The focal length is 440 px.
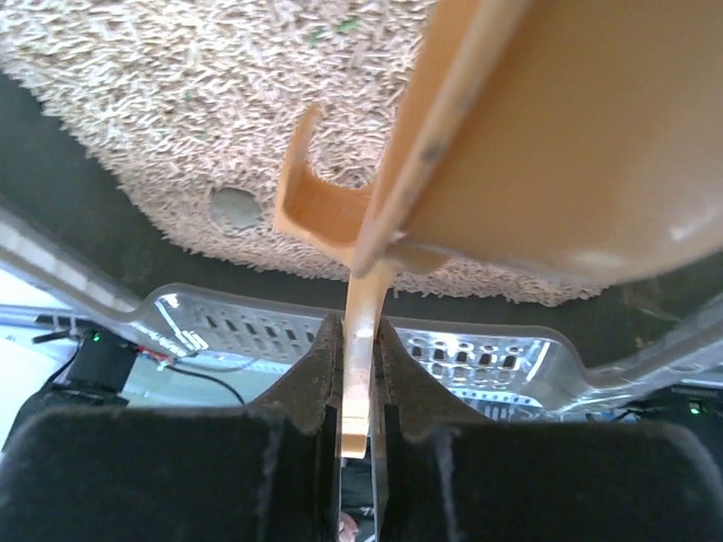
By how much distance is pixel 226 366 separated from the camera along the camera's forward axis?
0.61 m

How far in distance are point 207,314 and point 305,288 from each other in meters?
0.06

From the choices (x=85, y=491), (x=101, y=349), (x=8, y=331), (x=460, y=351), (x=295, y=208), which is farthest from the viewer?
(x=8, y=331)

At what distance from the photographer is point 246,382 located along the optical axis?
0.67 meters

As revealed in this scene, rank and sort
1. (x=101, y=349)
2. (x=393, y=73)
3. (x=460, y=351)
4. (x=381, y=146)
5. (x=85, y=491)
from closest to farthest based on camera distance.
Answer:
(x=85, y=491)
(x=393, y=73)
(x=381, y=146)
(x=460, y=351)
(x=101, y=349)

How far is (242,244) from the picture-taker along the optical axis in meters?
0.23

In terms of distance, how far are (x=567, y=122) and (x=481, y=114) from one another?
1.2 centimetres

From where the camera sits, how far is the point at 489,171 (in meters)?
0.07

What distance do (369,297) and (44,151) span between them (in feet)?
0.49

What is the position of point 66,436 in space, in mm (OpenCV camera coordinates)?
(-22, 12, 33)

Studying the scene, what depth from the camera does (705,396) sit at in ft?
1.18

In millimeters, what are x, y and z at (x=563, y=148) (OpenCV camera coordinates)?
(30, -19, 66)

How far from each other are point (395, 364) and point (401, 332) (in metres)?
0.09

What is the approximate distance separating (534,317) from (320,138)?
14.5 centimetres

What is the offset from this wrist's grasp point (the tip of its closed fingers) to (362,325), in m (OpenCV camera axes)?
(0.001, -0.002, -0.030)

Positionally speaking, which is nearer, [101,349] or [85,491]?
[85,491]

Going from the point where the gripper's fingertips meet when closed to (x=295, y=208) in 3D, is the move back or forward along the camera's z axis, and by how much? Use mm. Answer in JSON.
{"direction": "back", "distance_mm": 46}

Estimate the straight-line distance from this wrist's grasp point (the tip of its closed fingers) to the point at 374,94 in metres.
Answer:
0.08

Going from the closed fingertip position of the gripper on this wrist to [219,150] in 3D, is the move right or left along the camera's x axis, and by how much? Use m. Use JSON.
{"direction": "left", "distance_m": 0.058}

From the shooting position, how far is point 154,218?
224 millimetres

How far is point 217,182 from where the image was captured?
197mm

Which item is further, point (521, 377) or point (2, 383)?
point (2, 383)

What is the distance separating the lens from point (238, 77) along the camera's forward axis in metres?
0.15

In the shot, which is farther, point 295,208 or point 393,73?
point 393,73

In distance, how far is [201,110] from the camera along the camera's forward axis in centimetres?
16.5

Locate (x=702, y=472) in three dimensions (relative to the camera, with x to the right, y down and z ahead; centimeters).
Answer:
(2.5, 1.5, 3.2)
